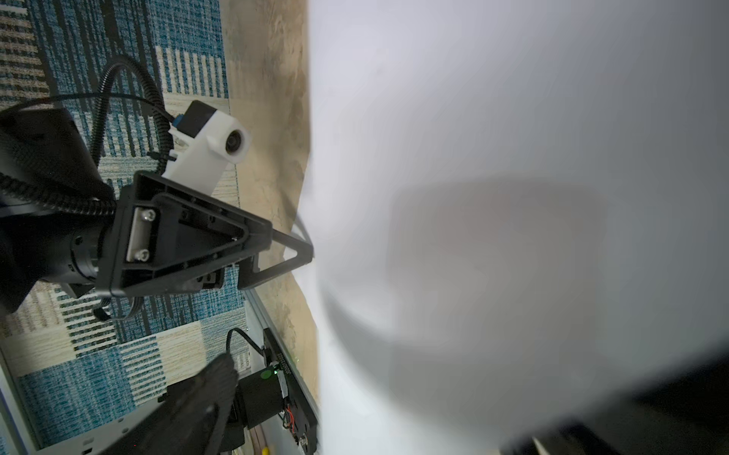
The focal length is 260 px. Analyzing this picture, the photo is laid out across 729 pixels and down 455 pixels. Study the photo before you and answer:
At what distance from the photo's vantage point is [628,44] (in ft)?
0.199

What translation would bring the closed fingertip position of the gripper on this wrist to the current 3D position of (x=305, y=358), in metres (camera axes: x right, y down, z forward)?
(-0.067, 0.103, 0.220)

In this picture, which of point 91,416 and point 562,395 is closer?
point 562,395

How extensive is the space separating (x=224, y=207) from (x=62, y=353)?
63.6 cm

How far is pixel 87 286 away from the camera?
0.217 metres

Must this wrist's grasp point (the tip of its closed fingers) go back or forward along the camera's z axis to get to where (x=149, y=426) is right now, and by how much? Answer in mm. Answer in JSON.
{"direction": "back", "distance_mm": 32}

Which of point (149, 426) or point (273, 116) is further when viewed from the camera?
point (273, 116)

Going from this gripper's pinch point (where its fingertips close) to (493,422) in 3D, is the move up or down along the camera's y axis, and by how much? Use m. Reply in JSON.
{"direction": "down", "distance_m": 0.030}

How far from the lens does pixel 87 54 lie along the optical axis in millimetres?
413

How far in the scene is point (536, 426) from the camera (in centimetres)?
6.9

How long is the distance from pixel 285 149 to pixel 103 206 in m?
0.153

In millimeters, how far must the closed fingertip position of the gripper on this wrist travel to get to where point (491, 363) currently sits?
57

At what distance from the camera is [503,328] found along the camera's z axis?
9.9 cm

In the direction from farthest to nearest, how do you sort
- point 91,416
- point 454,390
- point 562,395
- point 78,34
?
point 91,416 > point 78,34 > point 454,390 > point 562,395

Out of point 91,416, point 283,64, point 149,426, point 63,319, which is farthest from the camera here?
point 91,416

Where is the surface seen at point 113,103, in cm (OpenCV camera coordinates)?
(-42.6, -19.6, 44.2)

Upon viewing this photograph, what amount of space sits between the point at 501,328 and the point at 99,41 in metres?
0.654

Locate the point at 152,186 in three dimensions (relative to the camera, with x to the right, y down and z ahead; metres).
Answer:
(-0.121, -0.021, 0.150)

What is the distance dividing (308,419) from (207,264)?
0.850 ft

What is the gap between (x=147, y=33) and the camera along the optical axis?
17.46 inches

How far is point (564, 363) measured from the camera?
84 millimetres

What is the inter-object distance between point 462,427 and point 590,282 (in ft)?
0.315

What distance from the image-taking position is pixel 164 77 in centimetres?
47.0

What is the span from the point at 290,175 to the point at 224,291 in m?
0.485

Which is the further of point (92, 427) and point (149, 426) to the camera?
point (92, 427)

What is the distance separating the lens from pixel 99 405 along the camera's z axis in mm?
539

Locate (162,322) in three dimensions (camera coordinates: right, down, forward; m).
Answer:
(-0.441, 0.205, 0.572)
